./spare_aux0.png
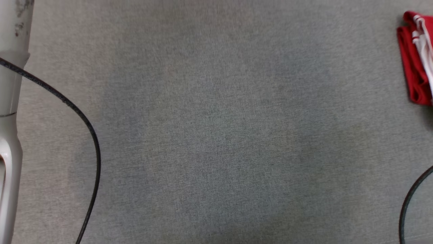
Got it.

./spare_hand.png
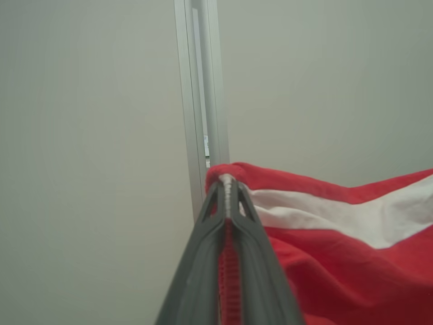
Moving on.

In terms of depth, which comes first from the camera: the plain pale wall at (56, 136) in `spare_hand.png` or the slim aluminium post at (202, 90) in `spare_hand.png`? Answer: the plain pale wall
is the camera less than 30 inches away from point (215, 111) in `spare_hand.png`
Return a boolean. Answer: true
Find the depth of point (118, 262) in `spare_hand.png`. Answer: roughly 13.5 inches
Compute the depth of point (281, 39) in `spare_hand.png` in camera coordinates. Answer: roughly 16.7 inches
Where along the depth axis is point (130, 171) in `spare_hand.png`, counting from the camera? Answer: roughly 14.0 inches
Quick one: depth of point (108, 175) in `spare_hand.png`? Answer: roughly 13.6 inches
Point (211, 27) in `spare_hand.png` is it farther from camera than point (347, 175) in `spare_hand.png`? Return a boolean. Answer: false
